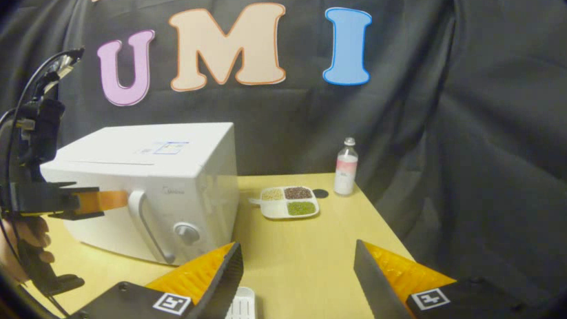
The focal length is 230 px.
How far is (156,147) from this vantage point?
1.168 feet

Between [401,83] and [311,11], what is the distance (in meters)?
0.411

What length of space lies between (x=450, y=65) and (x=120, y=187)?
3.428ft

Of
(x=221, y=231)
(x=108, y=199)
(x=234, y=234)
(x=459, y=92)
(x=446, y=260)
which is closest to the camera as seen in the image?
(x=108, y=199)

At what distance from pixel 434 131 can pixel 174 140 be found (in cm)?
88.0

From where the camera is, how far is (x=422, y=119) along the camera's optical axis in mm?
729

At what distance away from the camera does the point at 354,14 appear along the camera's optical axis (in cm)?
54.1

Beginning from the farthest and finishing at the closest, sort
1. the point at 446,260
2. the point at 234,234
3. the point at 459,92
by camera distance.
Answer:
1. the point at 446,260
2. the point at 459,92
3. the point at 234,234

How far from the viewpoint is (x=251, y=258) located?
40.9cm

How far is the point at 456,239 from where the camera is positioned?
0.632 m

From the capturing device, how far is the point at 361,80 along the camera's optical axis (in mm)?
658

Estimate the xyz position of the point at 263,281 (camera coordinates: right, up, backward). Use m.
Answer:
(-0.040, -0.254, -0.352)

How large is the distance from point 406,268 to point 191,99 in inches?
28.11

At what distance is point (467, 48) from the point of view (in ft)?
1.631

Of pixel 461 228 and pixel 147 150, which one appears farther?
pixel 461 228

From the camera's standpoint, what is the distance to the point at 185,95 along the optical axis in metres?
0.636

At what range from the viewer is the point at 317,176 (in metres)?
0.762

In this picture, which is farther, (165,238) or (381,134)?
(381,134)

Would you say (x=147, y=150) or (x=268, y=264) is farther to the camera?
(x=268, y=264)

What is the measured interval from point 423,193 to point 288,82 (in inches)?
29.66

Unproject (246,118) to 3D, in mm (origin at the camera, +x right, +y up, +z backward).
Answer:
(-116, 147, -688)

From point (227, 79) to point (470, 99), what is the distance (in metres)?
0.838

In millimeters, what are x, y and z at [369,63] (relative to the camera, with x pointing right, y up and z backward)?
(279, 359, -630)
